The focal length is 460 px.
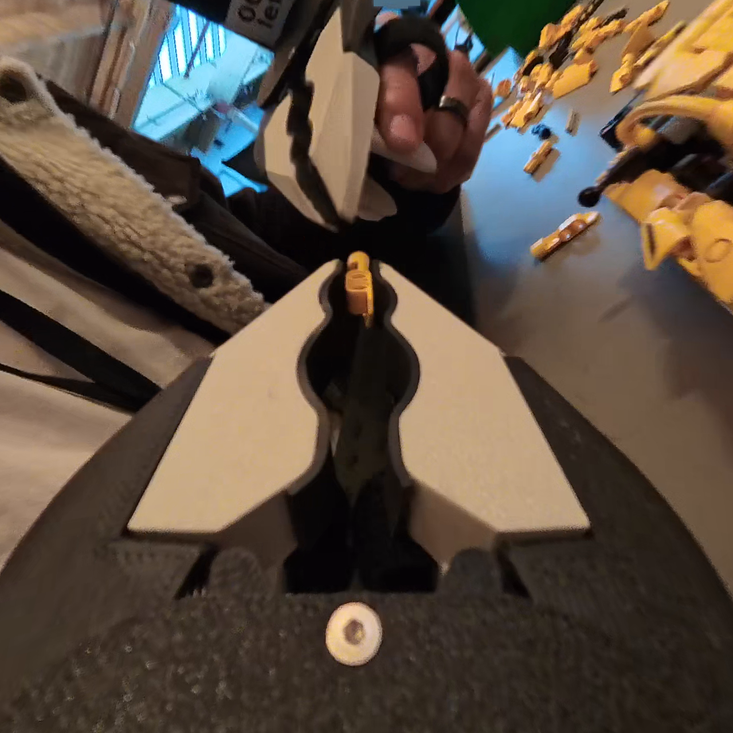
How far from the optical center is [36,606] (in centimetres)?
5.9

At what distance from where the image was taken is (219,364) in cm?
9.4

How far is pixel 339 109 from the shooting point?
0.147 m

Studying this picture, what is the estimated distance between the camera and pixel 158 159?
33.1 centimetres

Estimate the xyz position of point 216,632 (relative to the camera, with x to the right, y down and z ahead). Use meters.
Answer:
(-0.016, 0.028, 0.053)

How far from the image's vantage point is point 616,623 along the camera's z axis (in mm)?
58

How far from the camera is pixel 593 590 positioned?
0.061m

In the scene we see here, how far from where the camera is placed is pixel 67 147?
0.255 metres

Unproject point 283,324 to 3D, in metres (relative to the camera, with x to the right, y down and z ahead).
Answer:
(-0.019, -0.011, 0.105)

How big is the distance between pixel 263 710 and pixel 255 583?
14 mm

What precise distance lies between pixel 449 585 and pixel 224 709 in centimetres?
2.7

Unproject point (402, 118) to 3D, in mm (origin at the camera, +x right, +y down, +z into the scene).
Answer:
(13, -93, 162)

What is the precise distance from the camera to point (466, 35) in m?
0.914

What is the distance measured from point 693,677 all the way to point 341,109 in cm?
15.9

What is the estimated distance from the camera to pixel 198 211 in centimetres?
31.9
